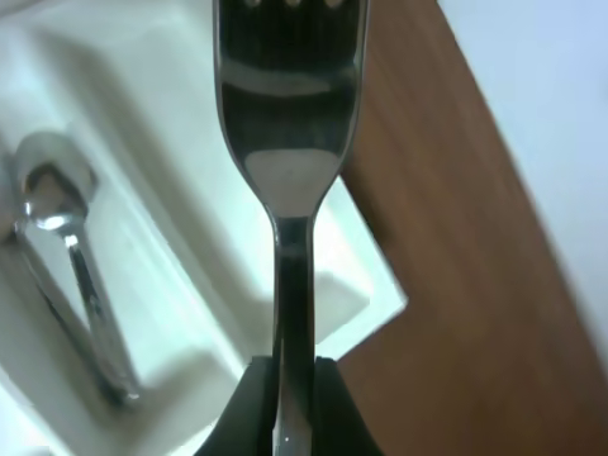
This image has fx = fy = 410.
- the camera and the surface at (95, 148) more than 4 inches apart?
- yes
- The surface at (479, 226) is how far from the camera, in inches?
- around 15.1 inches
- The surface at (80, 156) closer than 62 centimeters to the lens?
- yes
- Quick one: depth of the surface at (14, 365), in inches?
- around 8.4 inches
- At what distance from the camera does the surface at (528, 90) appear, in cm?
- around 34.3 centimeters
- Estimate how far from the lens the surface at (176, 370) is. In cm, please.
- around 27.8 centimeters
